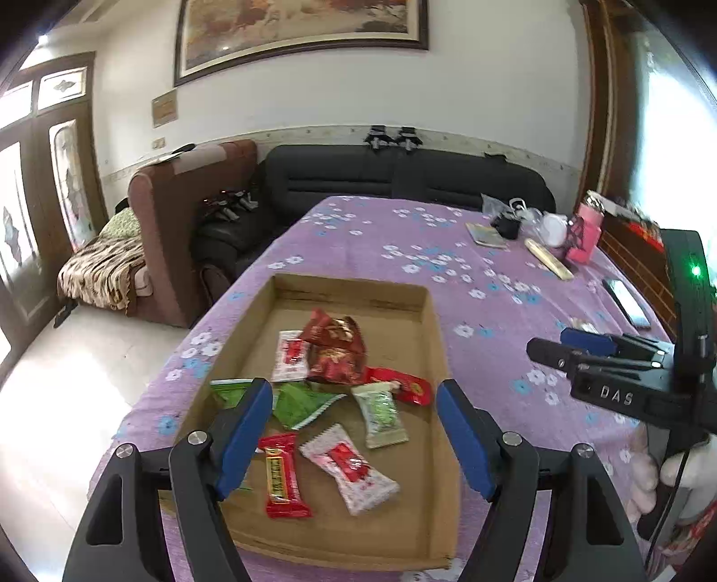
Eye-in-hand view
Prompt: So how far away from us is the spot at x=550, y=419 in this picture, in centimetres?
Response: Approximately 21.7 centimetres.

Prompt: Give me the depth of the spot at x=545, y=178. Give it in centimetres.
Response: 141.9 centimetres.

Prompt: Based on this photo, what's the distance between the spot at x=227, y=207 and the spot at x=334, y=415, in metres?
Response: The distance is about 1.344 metres.

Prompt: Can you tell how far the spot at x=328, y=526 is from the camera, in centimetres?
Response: It's roughly 15.1 centimetres from the lens.

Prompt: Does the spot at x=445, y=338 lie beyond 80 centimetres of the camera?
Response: No.

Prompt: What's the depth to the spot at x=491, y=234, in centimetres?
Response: It's about 58.6 centimetres away.

